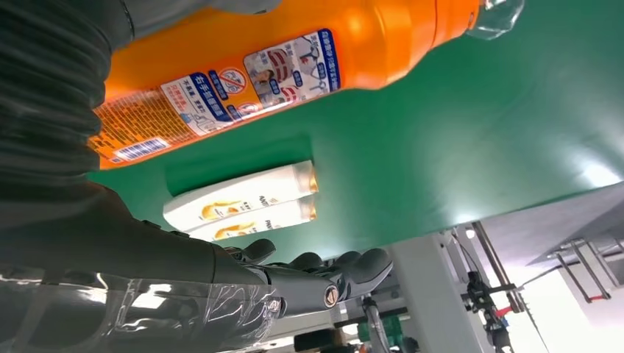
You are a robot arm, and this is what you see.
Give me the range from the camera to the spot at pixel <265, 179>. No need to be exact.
15 inches from the camera.
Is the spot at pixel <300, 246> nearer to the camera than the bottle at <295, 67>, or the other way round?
The bottle at <295, 67> is nearer the lens.
